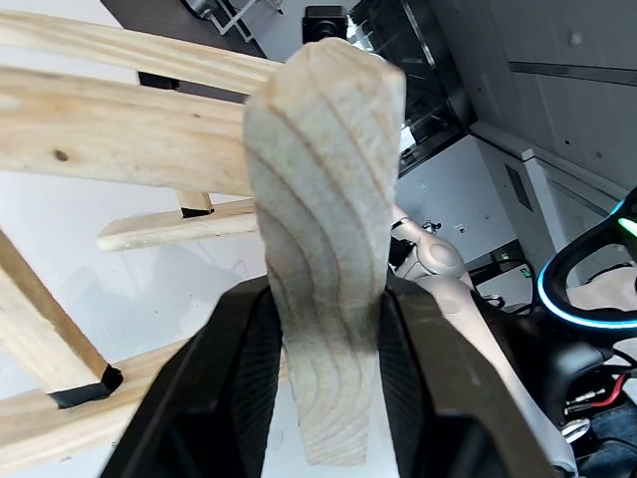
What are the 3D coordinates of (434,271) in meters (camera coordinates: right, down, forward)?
(0.142, 0.013, 0.390)

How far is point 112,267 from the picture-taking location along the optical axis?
1.137ft

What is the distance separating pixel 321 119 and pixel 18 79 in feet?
0.353

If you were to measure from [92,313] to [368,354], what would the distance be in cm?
32.8

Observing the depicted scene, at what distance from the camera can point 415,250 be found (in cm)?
41.9

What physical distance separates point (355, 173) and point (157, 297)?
38.3 centimetres

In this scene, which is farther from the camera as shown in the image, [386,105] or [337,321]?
[337,321]

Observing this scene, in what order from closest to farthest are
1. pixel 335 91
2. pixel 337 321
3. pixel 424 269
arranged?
pixel 335 91
pixel 337 321
pixel 424 269

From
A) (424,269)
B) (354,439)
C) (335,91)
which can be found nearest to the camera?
(335,91)

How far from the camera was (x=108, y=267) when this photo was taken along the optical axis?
1.121 feet

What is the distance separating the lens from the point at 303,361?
3.63 inches

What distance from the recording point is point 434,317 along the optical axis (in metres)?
0.068

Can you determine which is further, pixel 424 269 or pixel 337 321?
pixel 424 269

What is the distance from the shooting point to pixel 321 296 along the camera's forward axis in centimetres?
7.8

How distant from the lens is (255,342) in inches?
2.65

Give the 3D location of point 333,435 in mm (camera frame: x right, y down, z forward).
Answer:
(3, 67, 117)

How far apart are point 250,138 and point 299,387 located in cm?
7.8

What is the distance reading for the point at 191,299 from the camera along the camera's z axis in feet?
1.365

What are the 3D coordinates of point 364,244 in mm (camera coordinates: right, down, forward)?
(9, -4, 71)

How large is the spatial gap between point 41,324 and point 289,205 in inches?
4.76

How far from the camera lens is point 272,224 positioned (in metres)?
0.068

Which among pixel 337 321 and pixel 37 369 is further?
pixel 37 369

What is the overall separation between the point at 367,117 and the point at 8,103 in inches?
4.57
